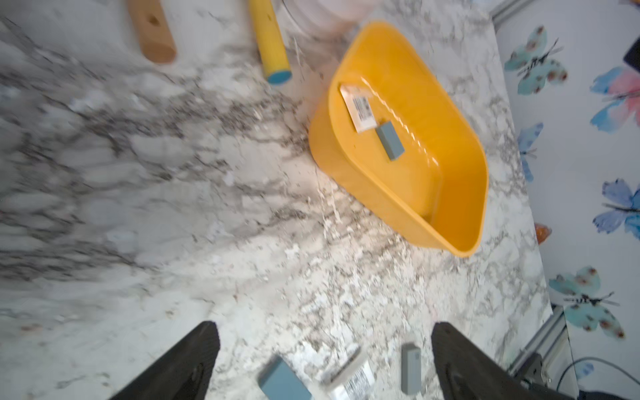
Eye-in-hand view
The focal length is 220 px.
Question: how far between pixel (309,293) and pixel (475,95)
I need it in cm. Round it. Leave out the unit.
Answer: 51

Question: Relative to the camera, is pixel (217,263) nearer than pixel (454,187)? Answer yes or no.
Answer: yes

Question: What's the z-distance of pixel (475,95) from the camera? I need it in cm. Round it. Leave out the unit.
Answer: 47

Question: Estimate the distance between the camera and pixel (170,165). I need it in cm. Round it. Leave out the unit.
Answer: 18

Question: pixel (309,293) further from lens than pixel (192,283)
Answer yes or no.
Answer: yes

Question: How far off is pixel (562,335) from whoever took this picture? I need it in cm. Round it. Leave out the unit.
Answer: 54

